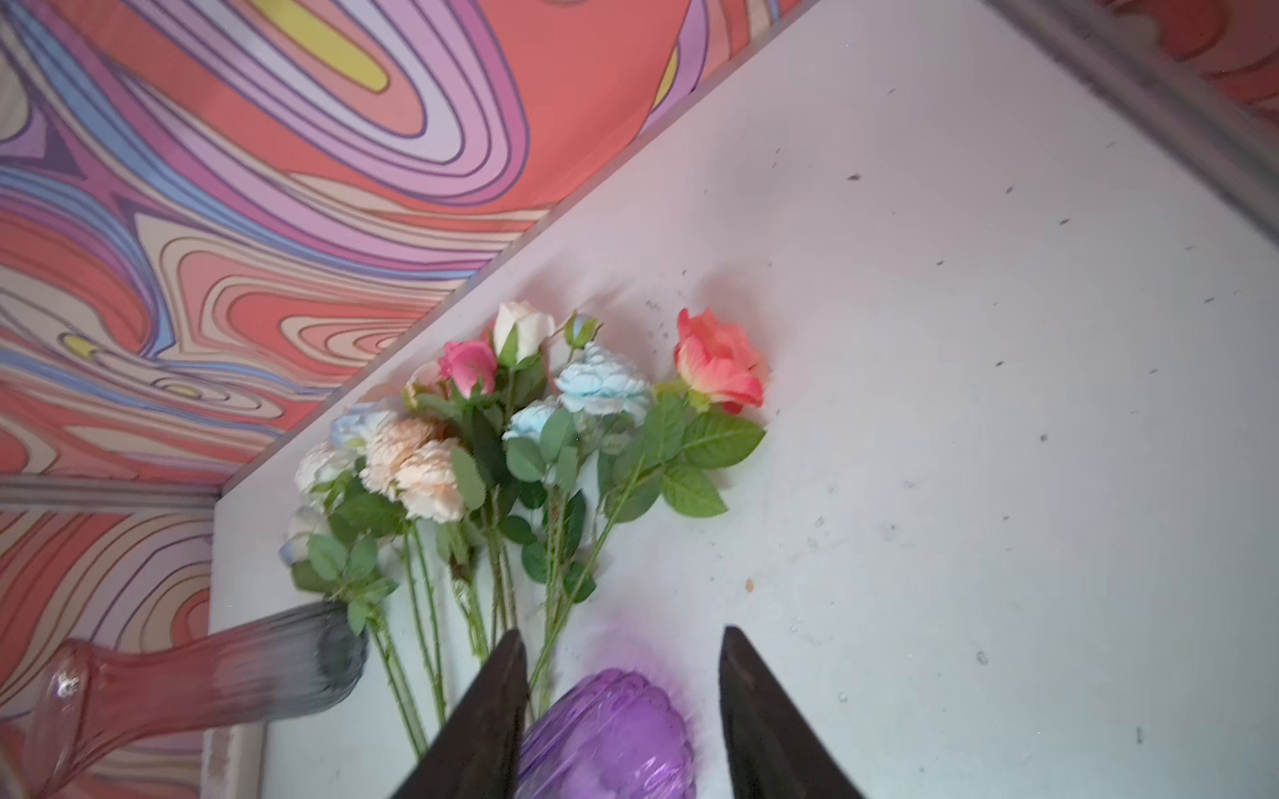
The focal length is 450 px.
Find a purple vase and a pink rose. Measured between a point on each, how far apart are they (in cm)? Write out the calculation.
Purple vase: pixel (610, 747), depth ≈ 29.5 cm
Pink rose: pixel (721, 367), depth ≈ 30.1 cm
Offset in the image plane ≈ 24.7 cm
Depth offset = 30.1 − 29.5 = 0.6 cm
Straight-line distance = √(offset in the image plane² + depth offset²) = √(24.7² + 0.6²) = 24.7 cm
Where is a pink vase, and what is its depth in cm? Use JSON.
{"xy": [282, 667], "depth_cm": 42.4}
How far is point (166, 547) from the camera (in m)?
0.72
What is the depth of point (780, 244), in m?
0.35
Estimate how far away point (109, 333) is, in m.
0.49
